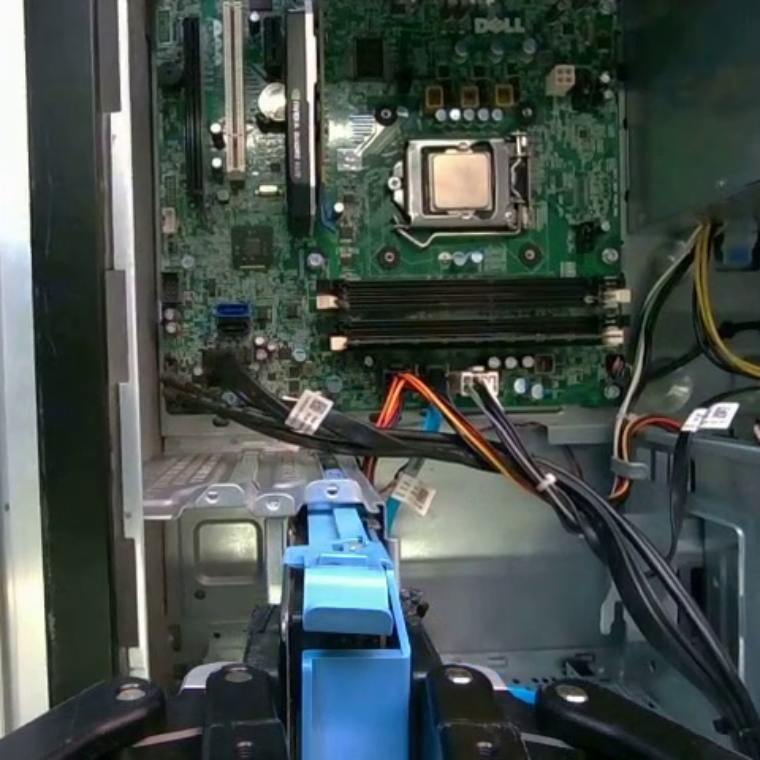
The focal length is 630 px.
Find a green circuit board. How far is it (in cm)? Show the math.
Position in the image: (453, 70)
Edges: (160, 205), (621, 205)
Span in pixels = 621 − 160 = 461 px
Real span ≈ 24.5 cm
Distance from the camera = focal length × real span / span in pixels = 630 × 24.5 / 461 = 33.5 cm
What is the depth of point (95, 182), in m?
0.170
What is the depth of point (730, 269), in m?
0.344
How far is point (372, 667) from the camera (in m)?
0.114
